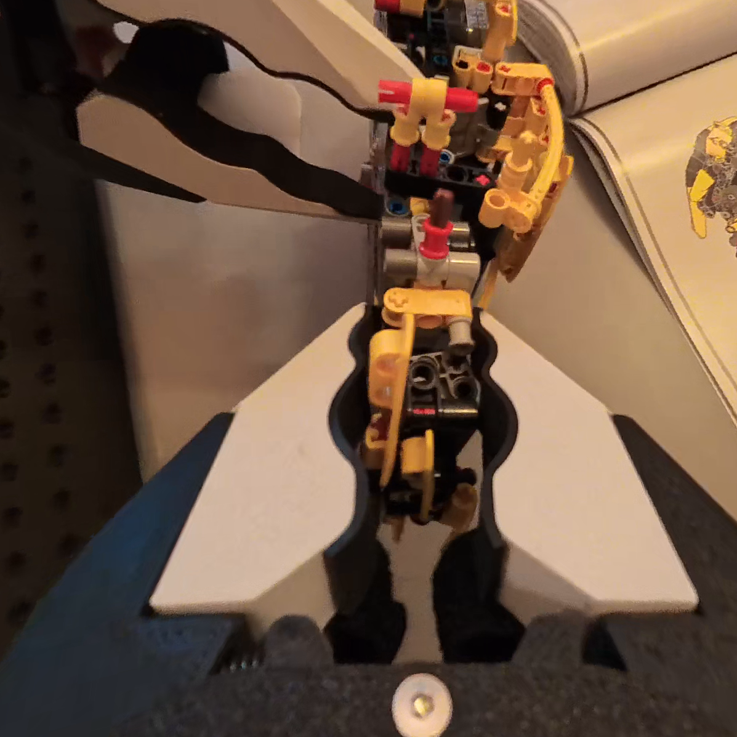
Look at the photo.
Operator: Say which is more distant from the camera: the spot at (x=681, y=615) or the spot at (x=697, y=391). Return JSON.
Robot: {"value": "spot at (x=697, y=391)"}
Operator: What's the front-to-back distance from the spot at (x=437, y=375) to the spot at (x=560, y=351), relative to the camera (mm)? Return JSON.
Robot: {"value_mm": 137}
Operator: Which lies at the greater depth: the spot at (x=608, y=643) or the spot at (x=651, y=374)? Return JSON.
Robot: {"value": "spot at (x=651, y=374)"}
Operator: How far is the spot at (x=560, y=351) located from the spot at (x=651, y=374) (mm)? Return JSON.
Robot: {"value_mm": 47}
